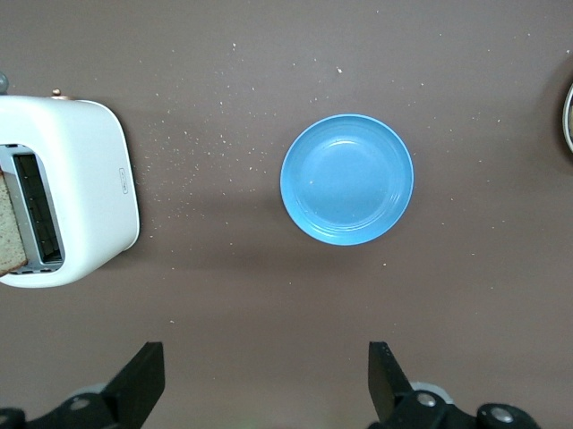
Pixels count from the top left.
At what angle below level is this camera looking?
76 deg
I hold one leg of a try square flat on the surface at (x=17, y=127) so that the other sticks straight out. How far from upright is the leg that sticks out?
2 deg
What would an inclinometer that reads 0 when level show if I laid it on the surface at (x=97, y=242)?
87 deg
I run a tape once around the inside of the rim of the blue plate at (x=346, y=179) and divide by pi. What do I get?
18cm
